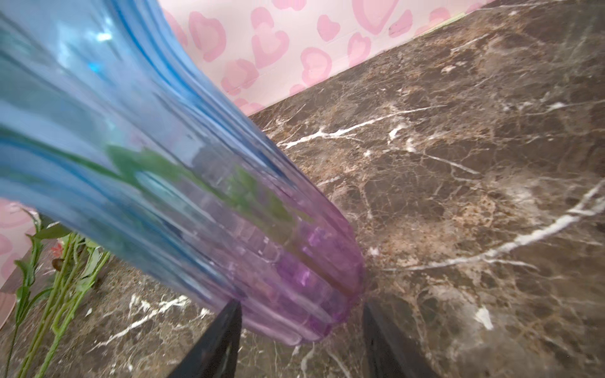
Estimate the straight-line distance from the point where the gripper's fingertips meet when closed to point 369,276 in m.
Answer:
0.097

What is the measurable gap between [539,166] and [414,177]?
8.7 cm

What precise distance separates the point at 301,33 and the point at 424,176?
0.294m

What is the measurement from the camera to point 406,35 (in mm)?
335

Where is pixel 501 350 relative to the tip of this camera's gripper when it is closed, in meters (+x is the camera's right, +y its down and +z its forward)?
(0.118, 0.037, 0.029)

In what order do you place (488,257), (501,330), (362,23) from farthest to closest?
(362,23) > (488,257) > (501,330)

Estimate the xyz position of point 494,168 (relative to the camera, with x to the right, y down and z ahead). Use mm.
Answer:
(165, -17, 179)

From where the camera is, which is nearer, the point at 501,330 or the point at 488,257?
the point at 501,330

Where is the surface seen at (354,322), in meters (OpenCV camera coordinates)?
(0.041, 0.094, 0.161)

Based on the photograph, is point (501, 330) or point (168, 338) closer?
point (501, 330)

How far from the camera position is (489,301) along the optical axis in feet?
0.449

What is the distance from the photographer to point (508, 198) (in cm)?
16.3

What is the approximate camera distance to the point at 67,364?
25.6cm

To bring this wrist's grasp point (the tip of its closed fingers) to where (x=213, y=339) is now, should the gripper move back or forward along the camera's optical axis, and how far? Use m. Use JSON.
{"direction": "back", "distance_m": 0.026}

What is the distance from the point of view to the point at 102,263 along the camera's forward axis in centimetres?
31.6

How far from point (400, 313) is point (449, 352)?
1.24 inches

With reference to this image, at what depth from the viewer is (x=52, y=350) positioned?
0.862 feet

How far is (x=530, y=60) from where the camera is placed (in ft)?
0.724

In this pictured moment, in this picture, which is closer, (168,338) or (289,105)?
(168,338)

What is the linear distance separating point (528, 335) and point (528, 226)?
6.7 cm

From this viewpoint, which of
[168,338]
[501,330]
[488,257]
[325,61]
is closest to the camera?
[501,330]

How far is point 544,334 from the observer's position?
120mm

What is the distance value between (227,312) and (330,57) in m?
0.401

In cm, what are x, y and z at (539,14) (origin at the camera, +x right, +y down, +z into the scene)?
(28.3, -19.3, 24.9)

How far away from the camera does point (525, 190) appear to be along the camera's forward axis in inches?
6.35

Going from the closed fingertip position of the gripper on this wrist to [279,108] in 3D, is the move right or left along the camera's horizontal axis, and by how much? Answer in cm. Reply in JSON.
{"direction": "left", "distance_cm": 3.6}

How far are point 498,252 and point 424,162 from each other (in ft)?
0.298
